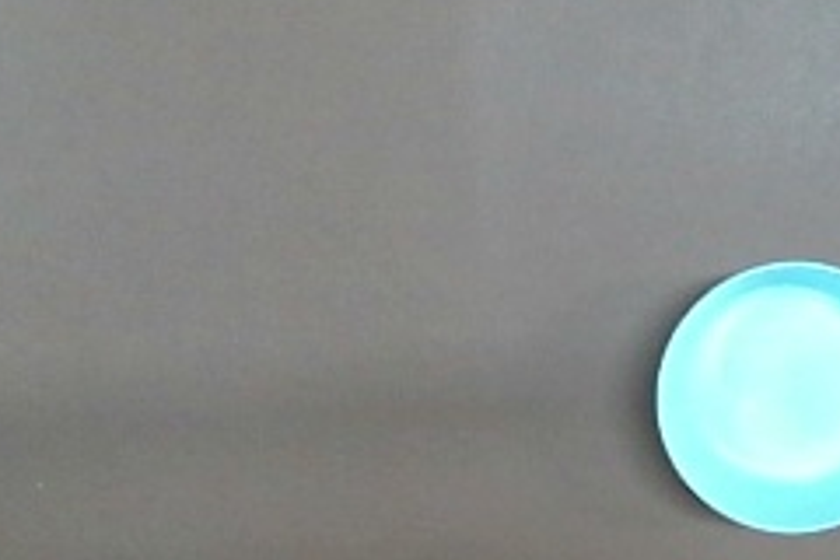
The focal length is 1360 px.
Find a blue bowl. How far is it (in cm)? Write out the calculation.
Position in the image: (792, 383)
Endpoints: (794, 264), (794, 533)
Apparent size = 533 - 264 = 269 px
Physical size: about 12.2 cm
Depth = focal length * physical size / apparent size = 1360 * 12.2 / 269 = 61.7 cm
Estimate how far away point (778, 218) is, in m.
0.627
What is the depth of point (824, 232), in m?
0.627
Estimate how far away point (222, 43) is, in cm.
62.2
